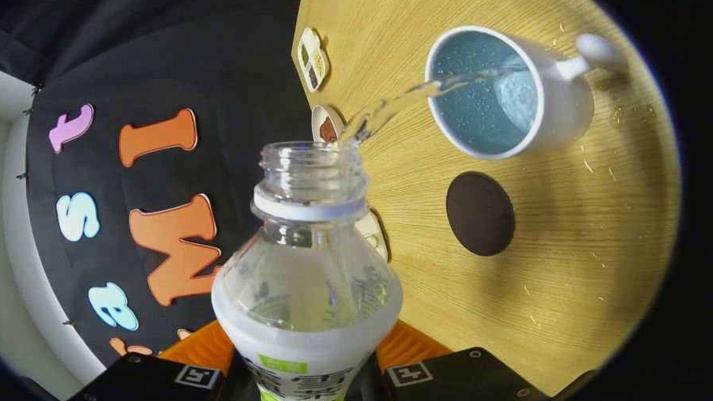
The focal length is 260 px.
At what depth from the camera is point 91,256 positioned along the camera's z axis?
51.3cm

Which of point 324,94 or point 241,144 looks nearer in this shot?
point 324,94

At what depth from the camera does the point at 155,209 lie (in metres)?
0.606

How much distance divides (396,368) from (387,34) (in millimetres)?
408

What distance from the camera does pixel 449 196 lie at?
12.27 inches

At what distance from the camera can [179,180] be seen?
0.635 meters

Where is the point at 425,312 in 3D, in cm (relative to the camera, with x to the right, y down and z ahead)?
(13.0, 22.1, 40.5)

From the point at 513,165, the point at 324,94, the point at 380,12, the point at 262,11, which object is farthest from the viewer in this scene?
the point at 262,11

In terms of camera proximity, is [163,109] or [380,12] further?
[163,109]

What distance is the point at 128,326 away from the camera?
533 millimetres

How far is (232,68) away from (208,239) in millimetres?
656

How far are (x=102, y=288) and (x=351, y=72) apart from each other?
3.515 feet

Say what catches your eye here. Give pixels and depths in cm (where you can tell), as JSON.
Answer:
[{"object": "coaster", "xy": [481, 212], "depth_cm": 27.4}, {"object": "cup", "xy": [551, 116]}, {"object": "table", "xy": [589, 280]}, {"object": "bottle", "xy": [306, 280], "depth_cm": 7.3}]

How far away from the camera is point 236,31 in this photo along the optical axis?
2.285 feet

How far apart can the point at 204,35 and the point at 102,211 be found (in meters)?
0.841

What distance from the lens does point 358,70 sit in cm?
39.7

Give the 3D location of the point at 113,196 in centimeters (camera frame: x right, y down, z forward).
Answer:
(-76.9, -1.0, 55.8)

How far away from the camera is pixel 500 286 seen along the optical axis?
0.851 ft
